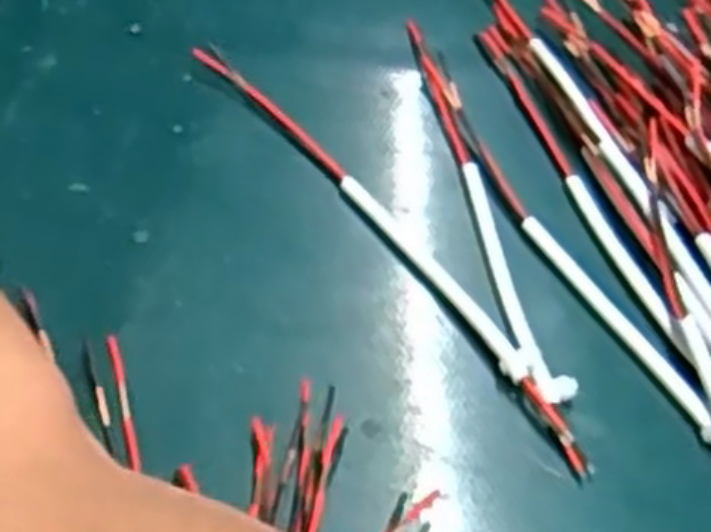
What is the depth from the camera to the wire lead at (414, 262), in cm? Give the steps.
Edge pixels: (204, 47), (588, 467)
True span across the line of sight ≈ 15.0 cm
Span in the image = √((588 - 204)² + (467 - 47)²) = 569 px
Focal length ≈ 1120 px
Distance = focal length · true span / span in the image = 1120 · 15.0 / 569 = 29.5 cm
